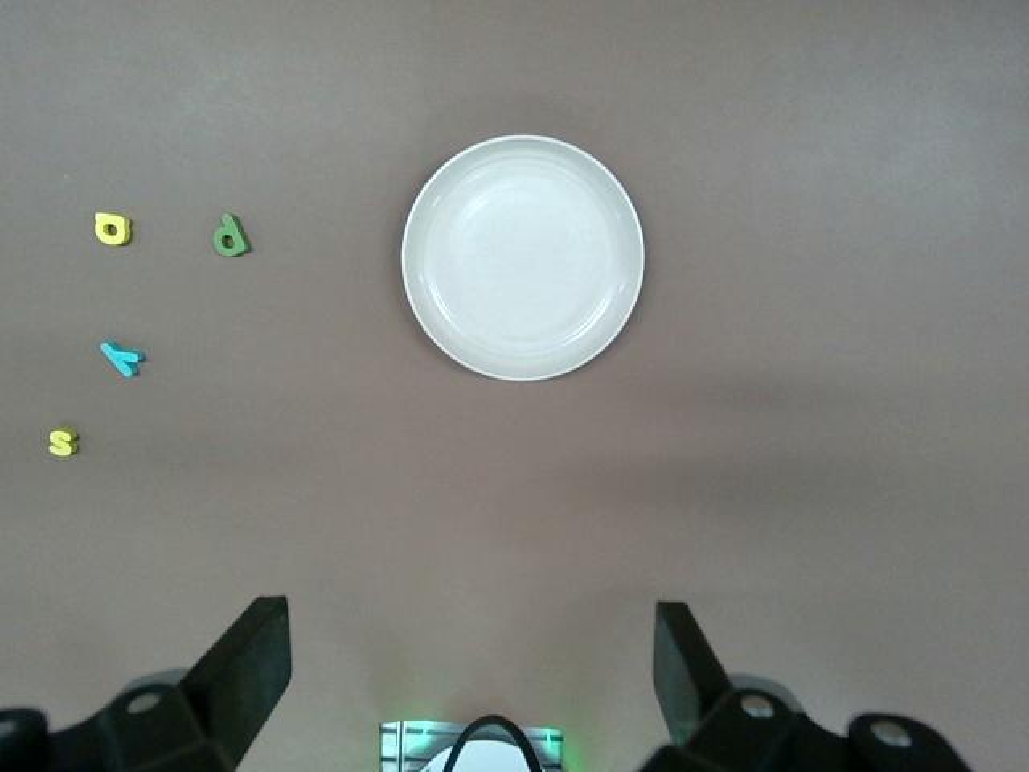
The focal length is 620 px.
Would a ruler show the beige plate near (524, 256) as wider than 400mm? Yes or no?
no
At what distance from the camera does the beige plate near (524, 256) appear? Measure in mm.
The beige plate near (524, 256) sits about 528mm away.
